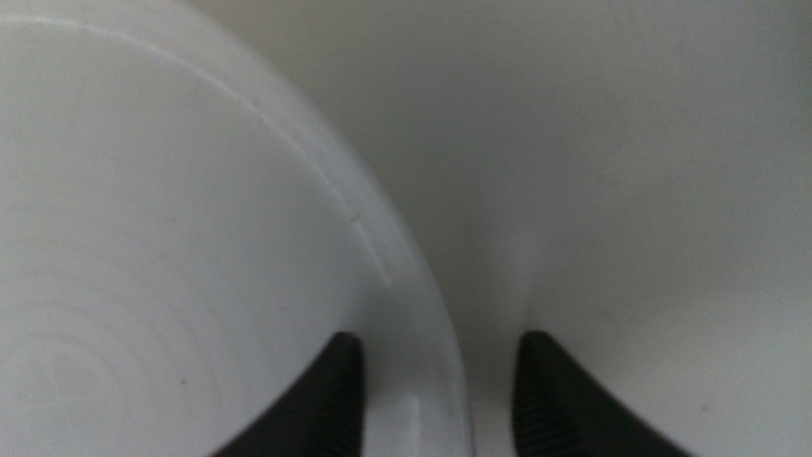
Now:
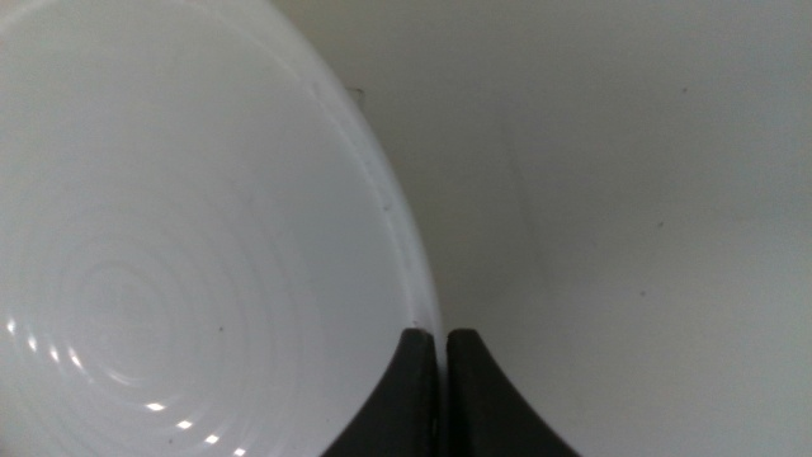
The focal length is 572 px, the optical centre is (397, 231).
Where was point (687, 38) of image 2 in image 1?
out of view
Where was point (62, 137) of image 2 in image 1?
out of view
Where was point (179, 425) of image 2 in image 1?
out of view
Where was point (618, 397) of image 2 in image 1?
out of view
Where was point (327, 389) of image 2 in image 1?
out of view
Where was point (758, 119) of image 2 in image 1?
out of view
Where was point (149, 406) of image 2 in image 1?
out of view
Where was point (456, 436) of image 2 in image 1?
on the gripper
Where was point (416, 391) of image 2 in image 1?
on the gripper
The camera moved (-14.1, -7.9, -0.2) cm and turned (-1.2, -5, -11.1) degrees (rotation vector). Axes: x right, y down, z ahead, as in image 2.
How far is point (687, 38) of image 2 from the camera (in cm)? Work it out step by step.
In image 1: out of view, so can't triangulate
Estimated depth ≈ 11.9 cm
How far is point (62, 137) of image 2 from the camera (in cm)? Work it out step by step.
In image 1: out of view, so can't triangulate
Estimated depth ≈ 13.8 cm
